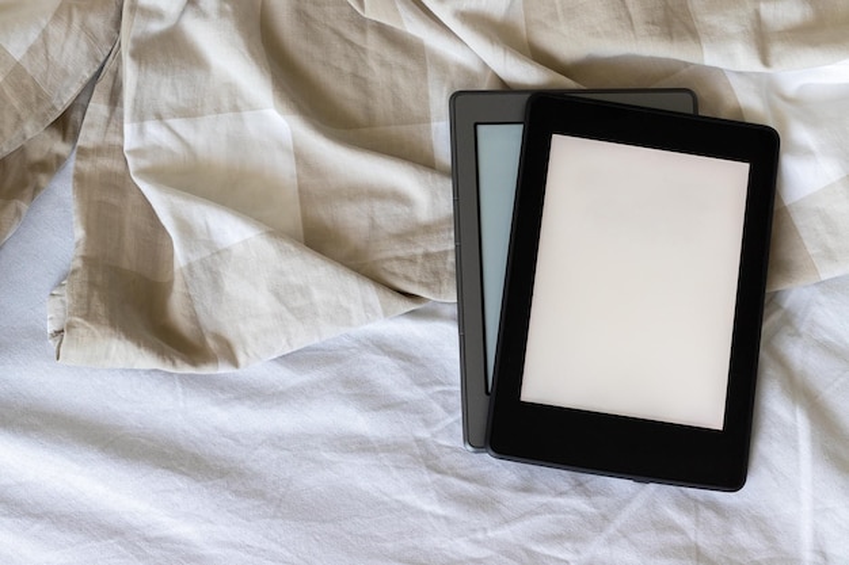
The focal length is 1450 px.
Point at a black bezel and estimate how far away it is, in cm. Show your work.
Location: (623, 431)
Opposite edges: (620, 474), (647, 111)
Apparent size = √((647 - 620)² + (474 - 111)²) = 364 px
Actual size ≈ 16.7 cm
Depth = focal length × actual size / apparent size = 1450 × 16.7 / 364 = 66.5 cm
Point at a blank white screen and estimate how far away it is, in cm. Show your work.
Location: (635, 283)
Opposite edges: (627, 413), (643, 148)
Apparent size = √((643 - 627)² + (413 - 148)²) = 265 px
Actual size ≈ 12.3 cm
Depth = focal length × actual size / apparent size = 1450 × 12.3 / 265 = 67.3 cm
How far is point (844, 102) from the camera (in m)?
0.698
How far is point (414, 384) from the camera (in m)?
0.680
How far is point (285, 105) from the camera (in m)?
0.681
